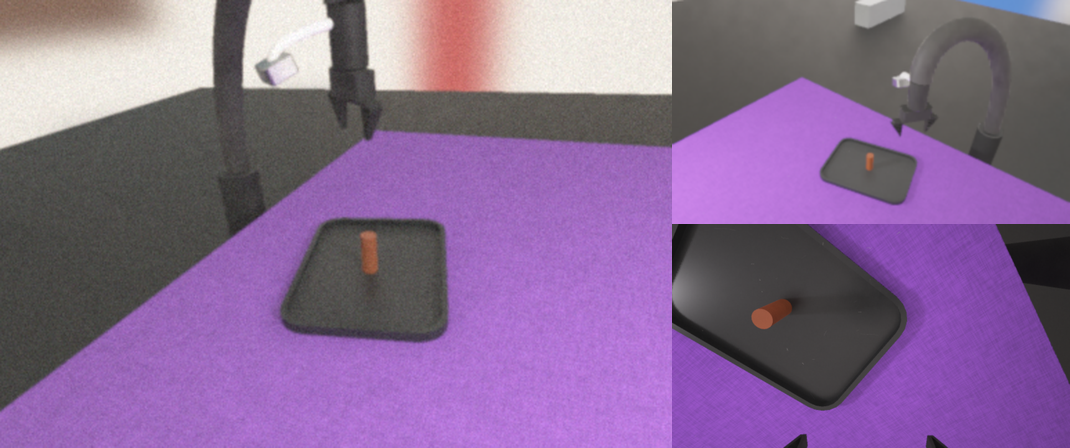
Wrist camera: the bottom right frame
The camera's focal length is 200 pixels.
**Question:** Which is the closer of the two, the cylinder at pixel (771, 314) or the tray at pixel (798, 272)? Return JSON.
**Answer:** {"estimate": "cylinder"}

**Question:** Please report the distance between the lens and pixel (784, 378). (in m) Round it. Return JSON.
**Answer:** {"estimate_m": 0.28}

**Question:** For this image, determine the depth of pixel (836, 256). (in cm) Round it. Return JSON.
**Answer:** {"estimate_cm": 23}

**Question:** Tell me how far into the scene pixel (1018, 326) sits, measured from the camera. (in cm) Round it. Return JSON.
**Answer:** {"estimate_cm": 26}

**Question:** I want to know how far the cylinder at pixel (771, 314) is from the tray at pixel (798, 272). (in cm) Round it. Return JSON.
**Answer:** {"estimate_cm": 6}

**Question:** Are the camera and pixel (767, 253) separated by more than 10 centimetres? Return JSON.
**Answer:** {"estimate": true}

